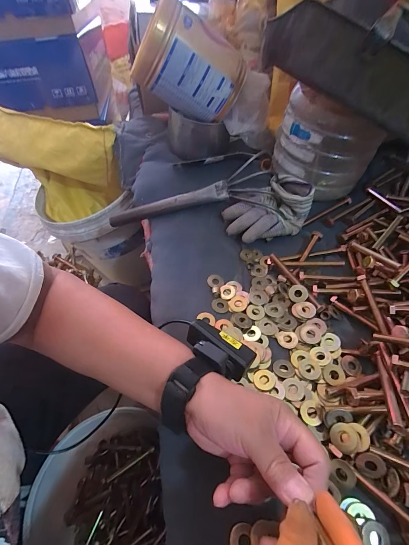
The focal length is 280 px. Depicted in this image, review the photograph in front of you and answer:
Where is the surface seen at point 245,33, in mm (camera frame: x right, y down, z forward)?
(81, -474, 553)

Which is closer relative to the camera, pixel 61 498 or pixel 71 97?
pixel 61 498

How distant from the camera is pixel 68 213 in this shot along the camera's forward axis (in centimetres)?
75.2

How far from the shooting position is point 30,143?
2.120 feet

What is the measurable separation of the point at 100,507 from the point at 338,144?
0.732 meters

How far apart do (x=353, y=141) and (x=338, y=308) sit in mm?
250

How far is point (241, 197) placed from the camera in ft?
1.496

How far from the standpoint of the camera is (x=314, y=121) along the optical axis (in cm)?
41.5

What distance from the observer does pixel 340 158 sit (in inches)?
16.97

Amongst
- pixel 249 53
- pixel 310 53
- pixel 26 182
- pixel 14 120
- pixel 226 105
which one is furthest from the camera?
pixel 26 182

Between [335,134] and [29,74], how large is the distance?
82.2 cm

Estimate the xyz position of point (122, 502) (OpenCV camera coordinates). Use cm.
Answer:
(-15.2, 42.5, 51.6)

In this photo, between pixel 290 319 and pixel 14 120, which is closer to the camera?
pixel 290 319

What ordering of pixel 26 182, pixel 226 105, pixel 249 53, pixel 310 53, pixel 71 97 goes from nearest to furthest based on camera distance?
1. pixel 310 53
2. pixel 226 105
3. pixel 249 53
4. pixel 71 97
5. pixel 26 182

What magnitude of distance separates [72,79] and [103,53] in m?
0.318

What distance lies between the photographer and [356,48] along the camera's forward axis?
1.074 ft

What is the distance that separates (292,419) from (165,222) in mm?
348

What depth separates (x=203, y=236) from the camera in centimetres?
44.9

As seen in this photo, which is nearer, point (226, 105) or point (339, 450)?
point (339, 450)

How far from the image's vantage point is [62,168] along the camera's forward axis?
0.651 m

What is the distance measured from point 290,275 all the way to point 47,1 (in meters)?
0.850

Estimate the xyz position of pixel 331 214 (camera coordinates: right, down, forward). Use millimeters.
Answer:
(217, -100, 478)

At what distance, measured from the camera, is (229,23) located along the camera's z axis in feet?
1.867
